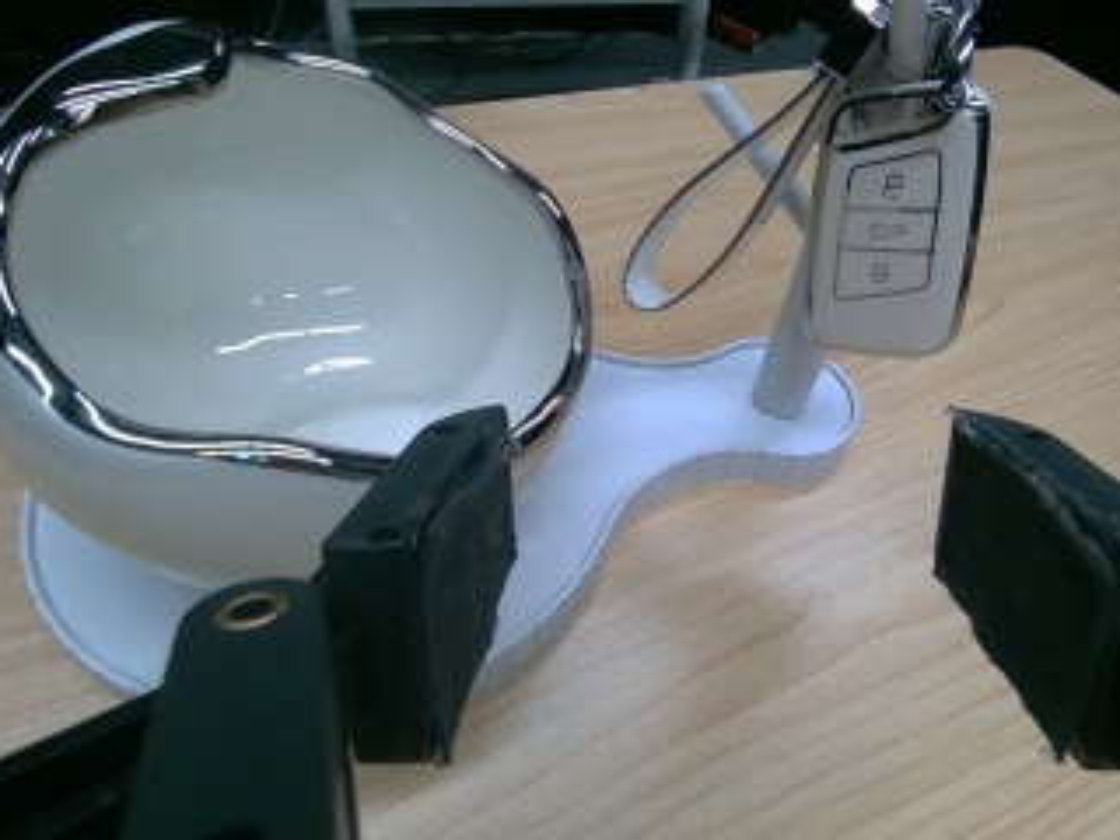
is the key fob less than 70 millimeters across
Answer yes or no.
Yes.
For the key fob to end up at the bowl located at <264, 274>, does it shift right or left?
Left.
